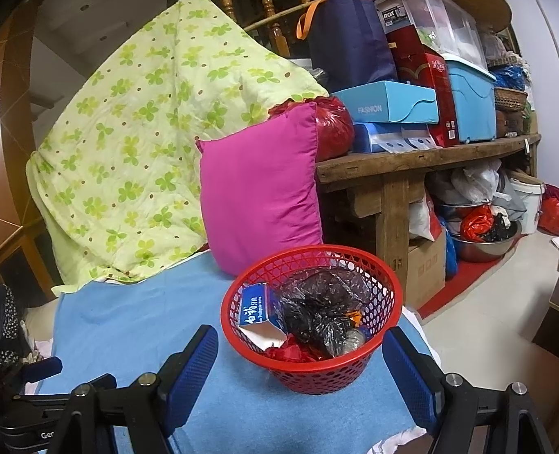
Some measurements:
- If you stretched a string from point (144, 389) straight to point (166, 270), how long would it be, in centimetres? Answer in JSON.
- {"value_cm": 88.1}
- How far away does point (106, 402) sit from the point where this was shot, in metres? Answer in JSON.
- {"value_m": 0.060}
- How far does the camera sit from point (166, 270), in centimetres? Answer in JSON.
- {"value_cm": 86.2}
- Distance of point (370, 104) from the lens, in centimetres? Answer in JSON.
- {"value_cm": 55.9}
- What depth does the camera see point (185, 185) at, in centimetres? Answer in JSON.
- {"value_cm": 108.3}
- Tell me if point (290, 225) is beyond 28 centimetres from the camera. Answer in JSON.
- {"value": true}
